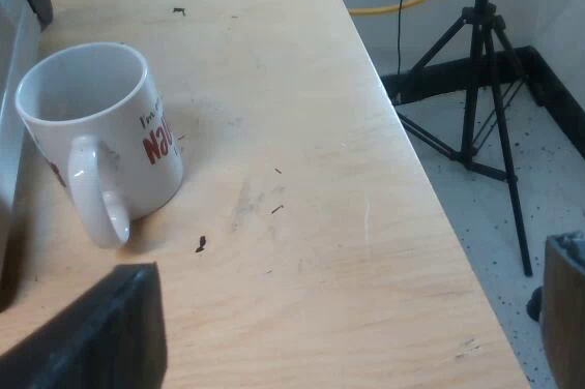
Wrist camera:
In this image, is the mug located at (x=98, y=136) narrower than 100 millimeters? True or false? True
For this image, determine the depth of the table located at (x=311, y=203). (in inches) 17.4
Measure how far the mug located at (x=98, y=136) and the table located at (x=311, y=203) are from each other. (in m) 0.145
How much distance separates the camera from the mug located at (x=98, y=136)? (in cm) 38.2
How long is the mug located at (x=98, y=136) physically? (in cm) 12.3
